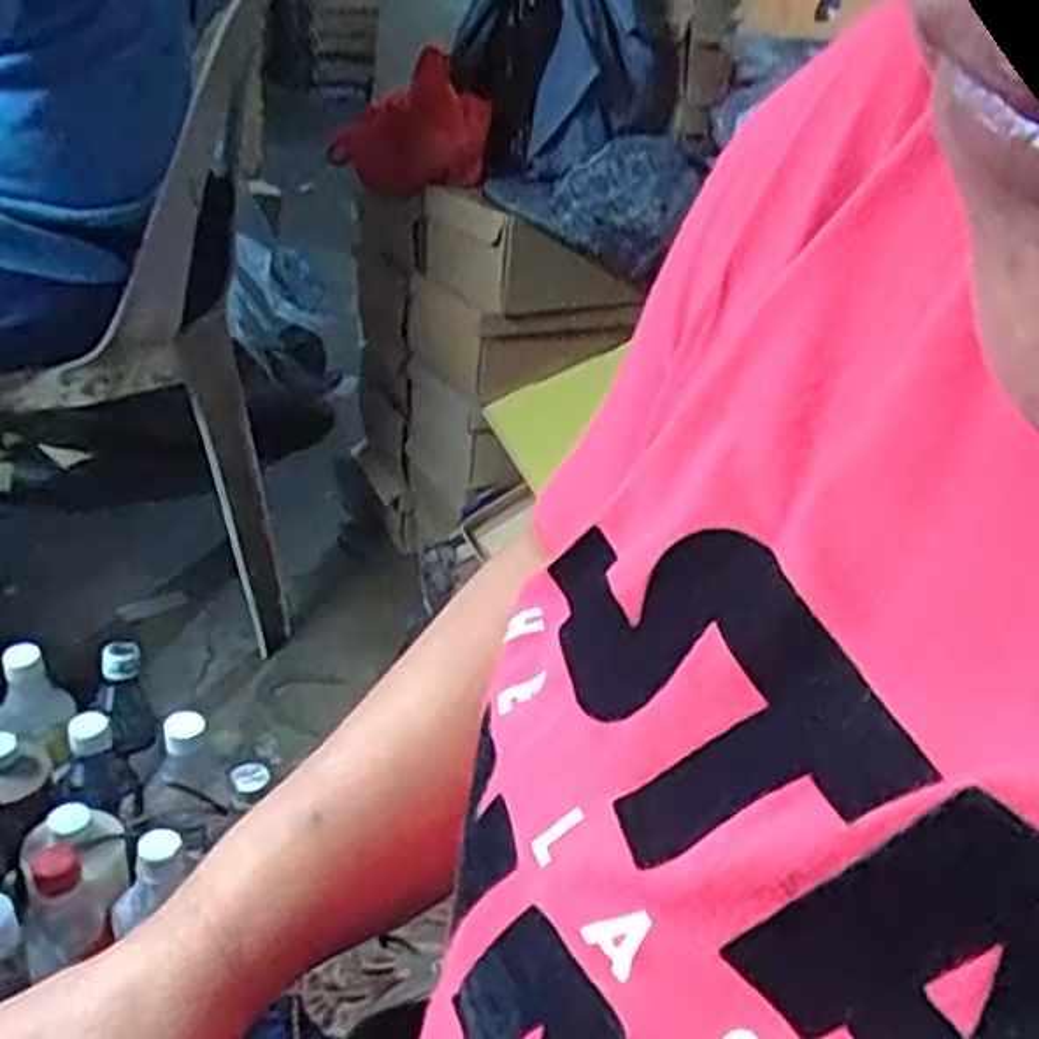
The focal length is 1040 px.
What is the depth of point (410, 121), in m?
1.117
